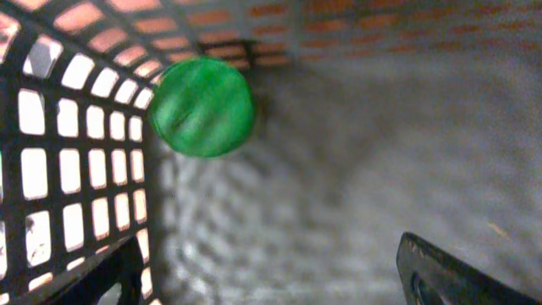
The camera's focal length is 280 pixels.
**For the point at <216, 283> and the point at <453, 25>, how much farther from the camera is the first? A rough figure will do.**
0.06 meters.

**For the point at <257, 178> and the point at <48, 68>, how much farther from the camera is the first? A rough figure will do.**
0.10 meters.

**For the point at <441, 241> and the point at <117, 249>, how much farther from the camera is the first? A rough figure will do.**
0.17 meters.

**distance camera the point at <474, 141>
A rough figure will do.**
0.25 meters.

